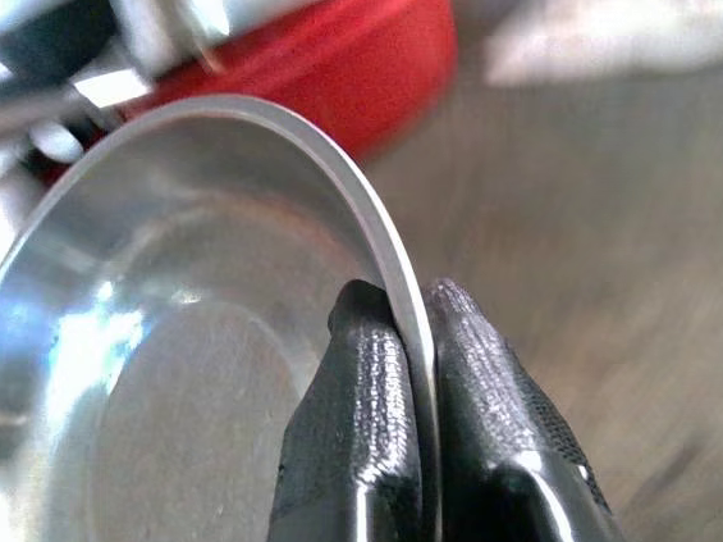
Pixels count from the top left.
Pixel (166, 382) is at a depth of 16.1 centimetres.
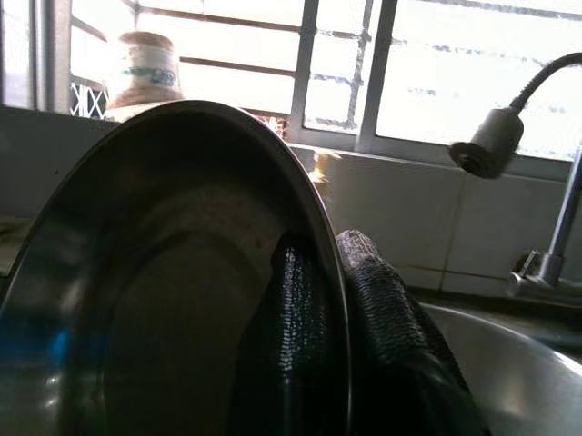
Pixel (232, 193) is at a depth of 14.1 centimetres.
